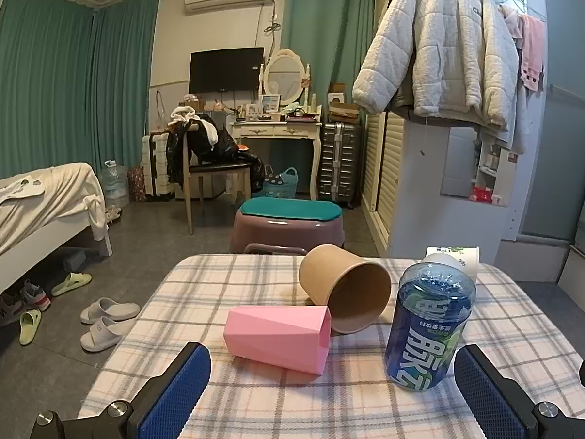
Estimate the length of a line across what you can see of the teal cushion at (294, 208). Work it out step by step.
Physical size ~ 31.1 cm
Opposite edges: (241, 205), (341, 212)
Size in the image = sqrt((341 - 241)**2 + (212 - 205)**2) = 100 px
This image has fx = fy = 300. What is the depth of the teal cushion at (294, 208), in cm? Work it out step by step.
Depth = focal length * physical size / size in the image = 300 * 31.1 / 100 = 93.3 cm
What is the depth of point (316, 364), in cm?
25.5
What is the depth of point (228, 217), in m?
2.16
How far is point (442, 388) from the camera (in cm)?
26.8
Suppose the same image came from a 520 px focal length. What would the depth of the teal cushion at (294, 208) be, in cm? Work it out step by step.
Depth = focal length * physical size / size in the image = 520 * 31.1 / 100 = 161.7 cm
